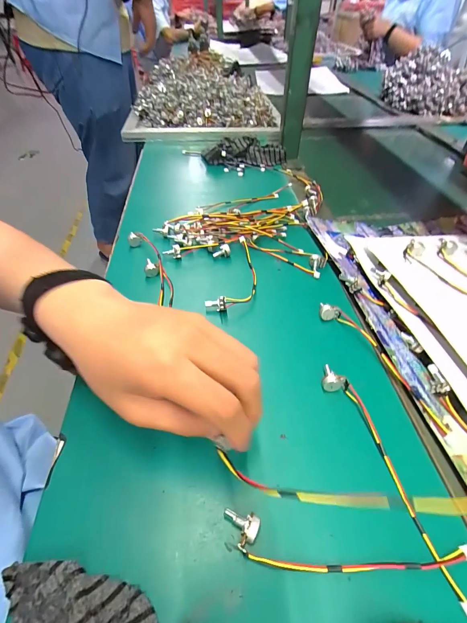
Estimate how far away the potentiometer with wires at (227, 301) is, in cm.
37.1
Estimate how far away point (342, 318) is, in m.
0.289
